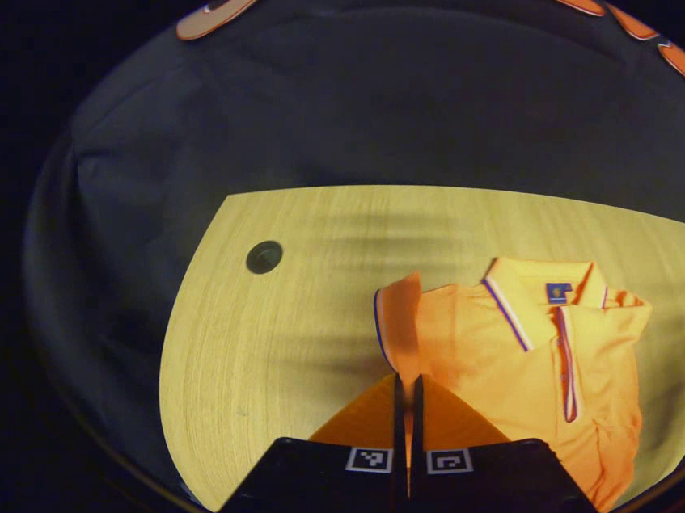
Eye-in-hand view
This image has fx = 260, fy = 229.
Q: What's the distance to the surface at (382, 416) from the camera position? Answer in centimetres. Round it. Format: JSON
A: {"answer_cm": 9}
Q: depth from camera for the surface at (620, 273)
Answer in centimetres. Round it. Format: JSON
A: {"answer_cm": 21}
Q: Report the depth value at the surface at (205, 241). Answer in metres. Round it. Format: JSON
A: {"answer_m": 0.43}
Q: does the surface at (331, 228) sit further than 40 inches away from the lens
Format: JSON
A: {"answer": false}
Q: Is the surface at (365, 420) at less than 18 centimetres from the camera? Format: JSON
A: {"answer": true}
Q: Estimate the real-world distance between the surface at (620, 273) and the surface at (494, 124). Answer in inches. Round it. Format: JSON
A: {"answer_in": 12}
